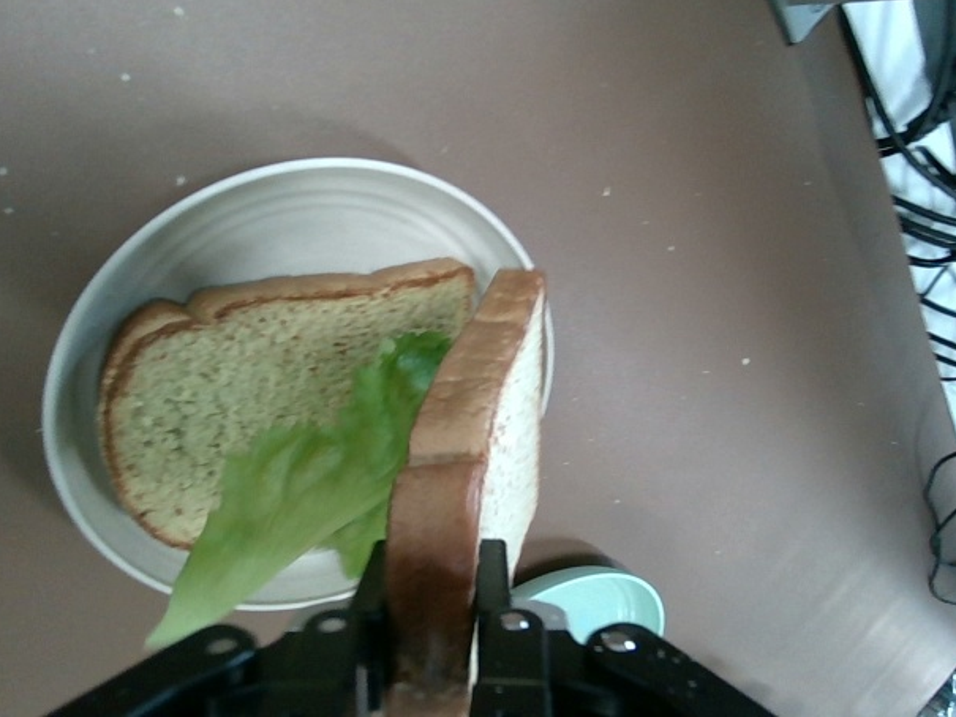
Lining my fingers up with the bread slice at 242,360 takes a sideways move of 77 millimetres left.
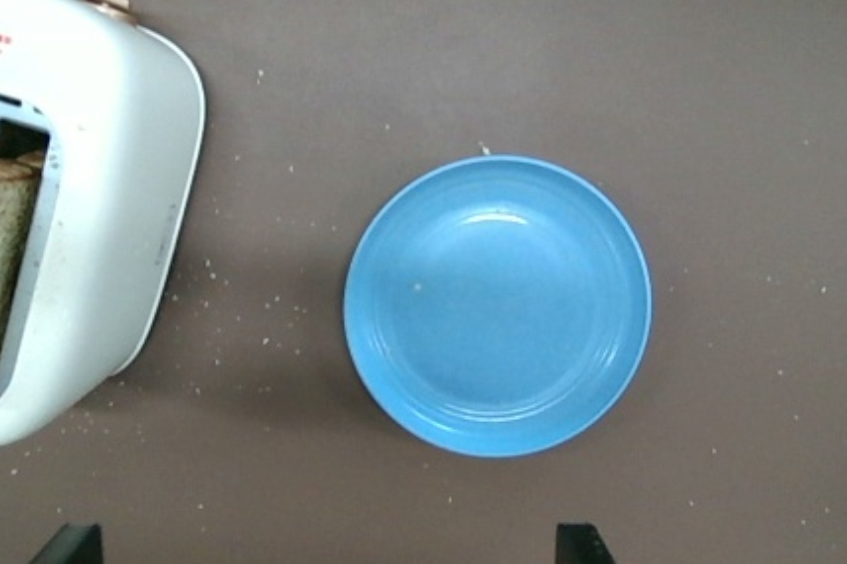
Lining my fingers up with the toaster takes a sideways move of 144 millimetres left.
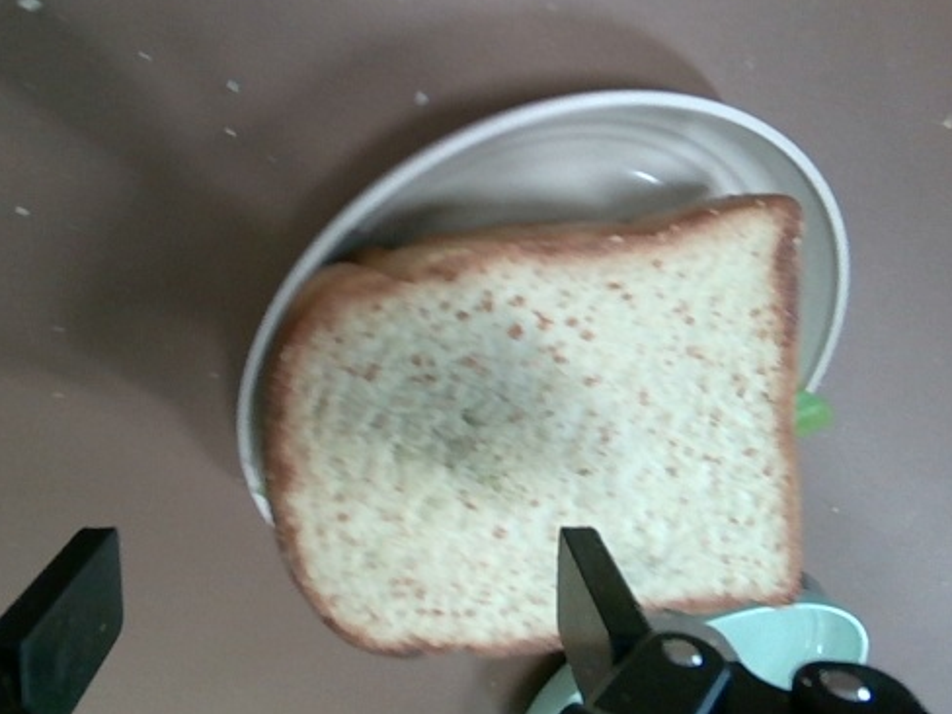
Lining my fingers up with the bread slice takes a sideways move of 37 millimetres right.
